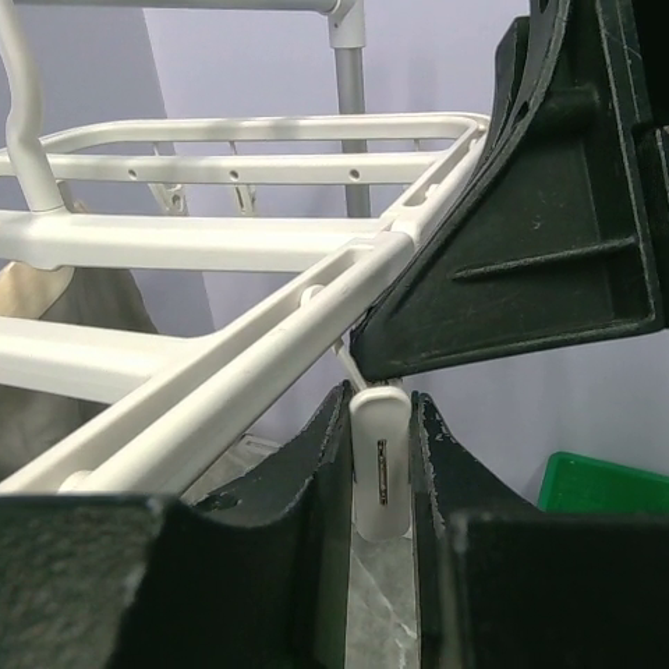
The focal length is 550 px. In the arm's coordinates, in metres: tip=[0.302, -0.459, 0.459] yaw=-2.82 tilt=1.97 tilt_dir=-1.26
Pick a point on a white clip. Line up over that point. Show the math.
White clip: at (381, 474)
Going straight down, the gripper lands at: (387, 402)
Error right in the image ≈ -0.001 m
Error up in the image ≈ -0.025 m
Image right, in the arm's axes = (cos(yaw), sin(yaw)) = (cos(-2.82), sin(-2.82)) = (-0.949, -0.316)
Image up, in the arm's axes = (-sin(yaw), cos(yaw)) = (0.316, -0.949)
Move = error right * image right + error up * image up = -0.001 * (-0.949, -0.316) + (-0.025) * (0.316, -0.949) = (-0.007, 0.024) m
Target = tip + move = (0.302, -0.459) + (-0.007, 0.024) = (0.295, -0.435) m
Distance to move = sqrt((-0.007)^2 + 0.024^2) = 0.025 m
Lined up to begin with (within 0.02 m)? 0.025 >= 0.02, so no
